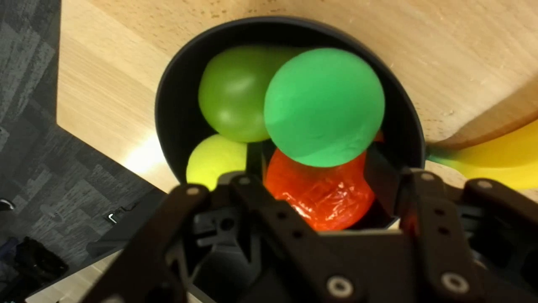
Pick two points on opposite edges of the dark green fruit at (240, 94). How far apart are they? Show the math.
Real size ≈ 5.8 cm
Endpoints: (222, 134), (263, 45)
Size in pixels = √((263 - 222)² + (134 - 45)²) = 98 px
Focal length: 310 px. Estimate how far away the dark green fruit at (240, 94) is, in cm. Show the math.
Depth = focal length × real size / size in pixels = 310 × 5.8 / 98 = 18.3 cm
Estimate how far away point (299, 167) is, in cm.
19.0
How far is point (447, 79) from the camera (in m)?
0.198
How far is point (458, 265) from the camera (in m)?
0.073
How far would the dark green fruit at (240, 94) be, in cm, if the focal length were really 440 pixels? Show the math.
Depth = focal length × real size / size in pixels = 440 × 5.8 / 98 = 26.0 cm
